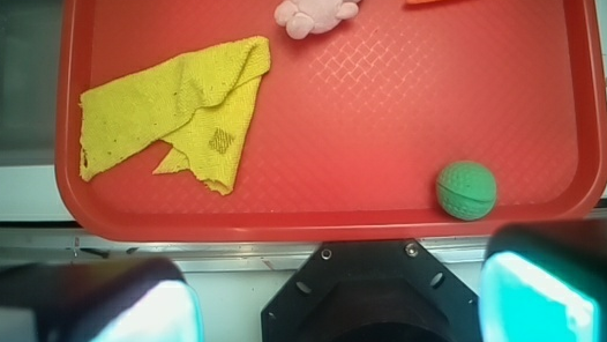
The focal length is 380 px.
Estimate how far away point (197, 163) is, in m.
0.270
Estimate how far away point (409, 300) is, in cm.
22.9
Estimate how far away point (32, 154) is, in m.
0.284
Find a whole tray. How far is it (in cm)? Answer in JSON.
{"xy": [338, 223], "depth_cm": 26.1}
